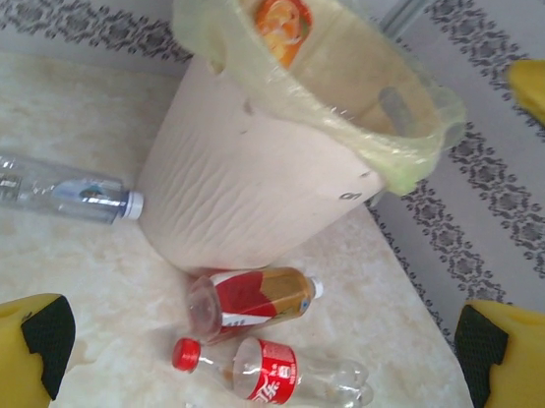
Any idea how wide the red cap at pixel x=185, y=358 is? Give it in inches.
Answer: Maybe 1.0 in.
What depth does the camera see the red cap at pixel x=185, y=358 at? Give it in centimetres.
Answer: Looks like 37.6 cm.
